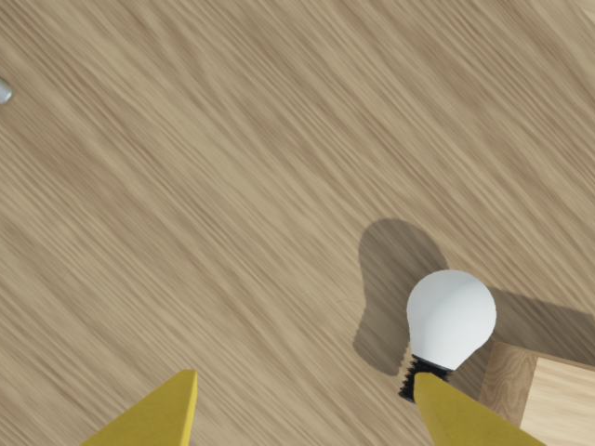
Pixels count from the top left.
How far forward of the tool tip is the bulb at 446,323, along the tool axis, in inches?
4.3 inches
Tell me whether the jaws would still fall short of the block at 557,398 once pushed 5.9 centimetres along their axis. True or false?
true
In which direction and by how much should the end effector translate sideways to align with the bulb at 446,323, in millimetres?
right by 59 millimetres
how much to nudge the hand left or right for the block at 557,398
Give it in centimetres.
right by 10.1 centimetres
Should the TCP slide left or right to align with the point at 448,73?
right
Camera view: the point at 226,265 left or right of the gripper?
left
